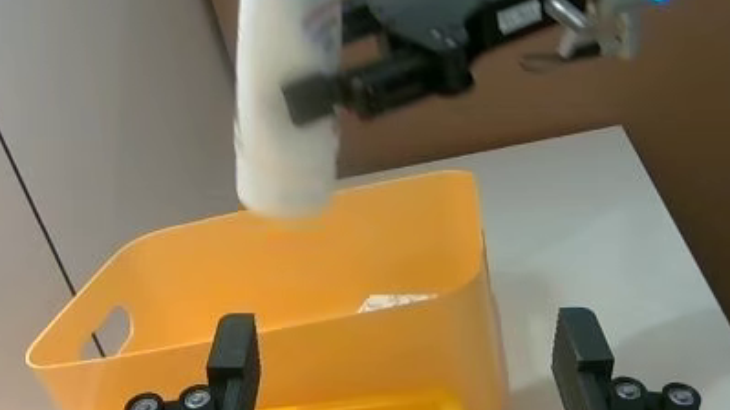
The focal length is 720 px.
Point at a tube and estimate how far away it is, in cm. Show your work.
Location: (288, 8)
Endpoints: (240, 3), (339, 7)
Size in the image = sqrt((339 - 240)^2 + (7 - 3)^2) = 99 px
Physical size: about 4.0 cm
Distance = focal length * physical size / size in the image = 720 * 4.0 / 99 = 29.1 cm
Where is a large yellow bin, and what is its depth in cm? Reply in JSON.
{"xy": [397, 237], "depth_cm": 58.6}
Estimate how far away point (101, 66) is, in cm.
70.2
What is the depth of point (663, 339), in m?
0.508
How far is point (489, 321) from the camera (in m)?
0.422
